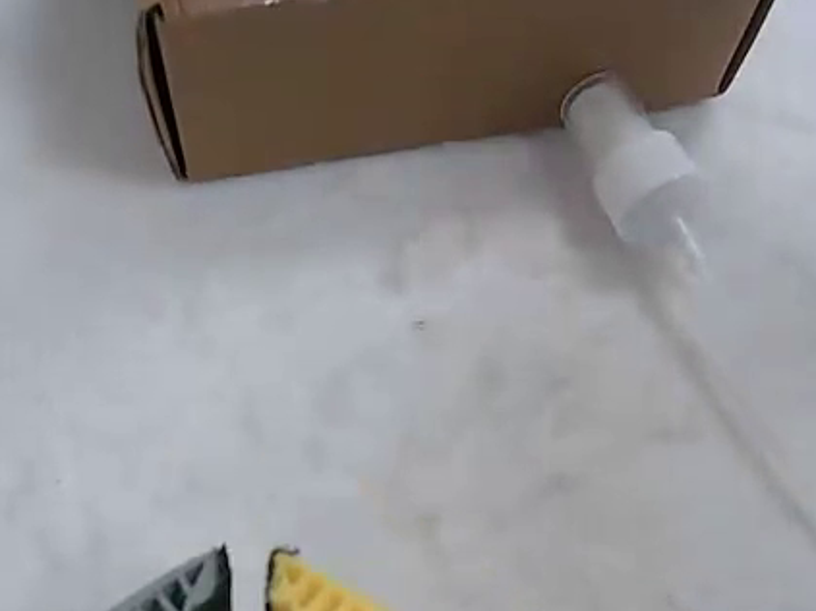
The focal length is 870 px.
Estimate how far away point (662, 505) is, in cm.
18.7
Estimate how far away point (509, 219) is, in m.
0.226
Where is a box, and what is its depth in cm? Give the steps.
Pixel: (451, 58)
Edge pixels: (136, 52), (749, 52)
Size in pixels = 749 - 136 = 613 px
True size ≈ 16.1 cm
Distance from the camera = focal length * true size / size in pixels = 870 * 16.1 / 613 = 22.8 cm
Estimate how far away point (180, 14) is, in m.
0.198
